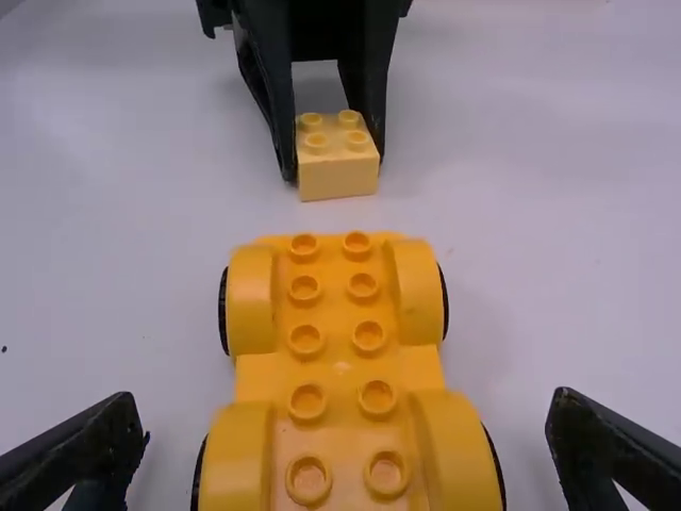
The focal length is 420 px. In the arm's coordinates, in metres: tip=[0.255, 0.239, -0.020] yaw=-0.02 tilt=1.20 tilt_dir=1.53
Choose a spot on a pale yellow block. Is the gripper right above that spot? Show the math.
Pale yellow block: at (338, 159)
Spot straight below the gripper: (344, 413)
Error right in the image ≈ -0.002 m
Error up in the image ≈ 0.100 m
Image right, in the arm's axes = (cos(yaw), sin(yaw)) = (cos(-0.02), sin(-0.02)) = (1.000, -0.020)
Image up, in the arm's axes = (-sin(yaw), cos(yaw)) = (0.020, 1.000)
Move = error right · image right + error up · image up = -0.002 · (1.000, -0.020) + 0.100 · (0.020, 1.000) = (0.000, 0.100) m
New position = tip + move = (0.255, 0.239) + (0.000, 0.100) = (0.255, 0.339) m
Distance to move = √(0.000² + 0.100²) = 0.100 m
Lined up (within 0.02 m)? 0.100 ≥ 0.02, so no
